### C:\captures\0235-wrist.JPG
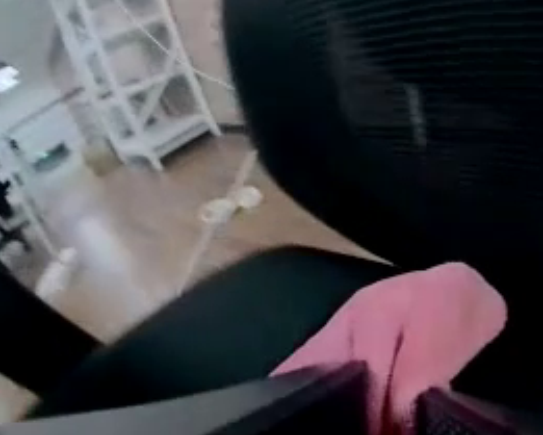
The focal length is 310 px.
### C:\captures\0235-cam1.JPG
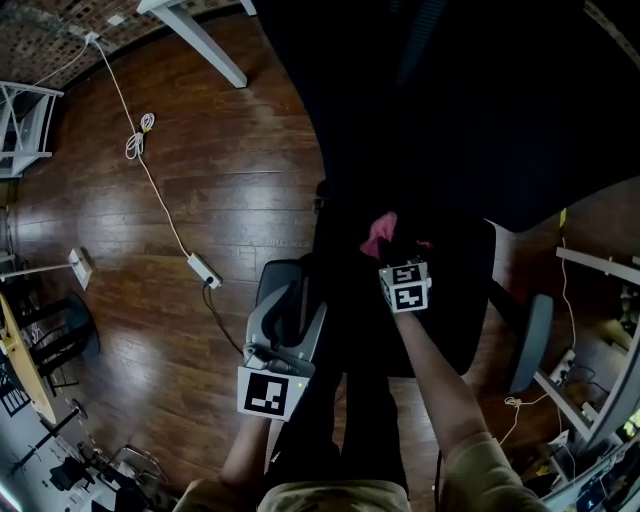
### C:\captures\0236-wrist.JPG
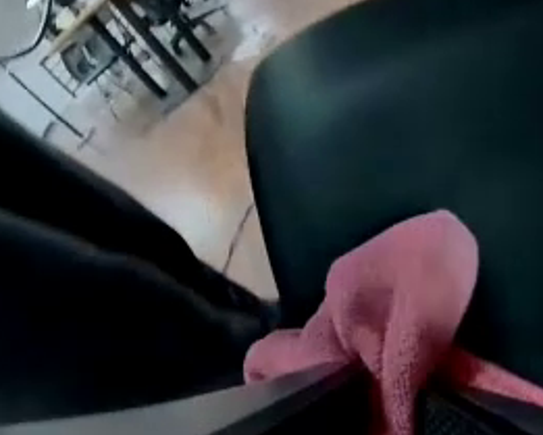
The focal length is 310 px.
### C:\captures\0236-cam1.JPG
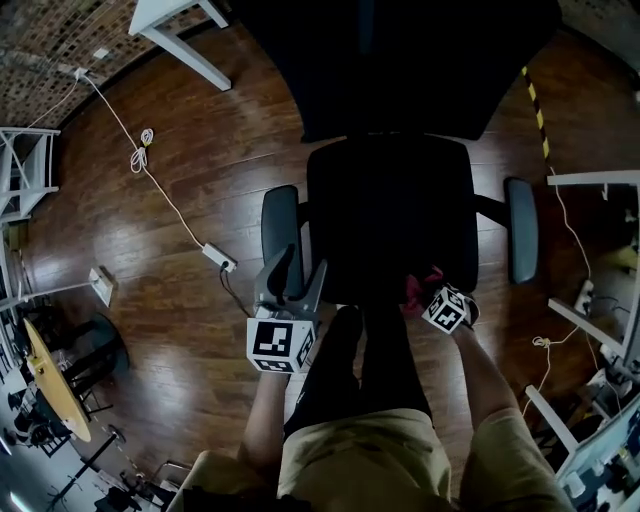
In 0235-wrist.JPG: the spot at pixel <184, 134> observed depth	256.7 centimetres
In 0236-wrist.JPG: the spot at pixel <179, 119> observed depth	179.2 centimetres
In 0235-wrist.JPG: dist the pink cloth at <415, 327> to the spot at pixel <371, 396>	2.9 centimetres
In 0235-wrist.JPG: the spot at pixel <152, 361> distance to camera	17.5 centimetres
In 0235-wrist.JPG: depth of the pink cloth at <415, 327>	10.0 centimetres
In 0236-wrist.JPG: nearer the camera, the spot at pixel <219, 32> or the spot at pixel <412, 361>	the spot at pixel <412, 361>
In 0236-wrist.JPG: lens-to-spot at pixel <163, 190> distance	148.3 centimetres
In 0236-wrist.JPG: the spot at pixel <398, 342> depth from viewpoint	9.6 centimetres
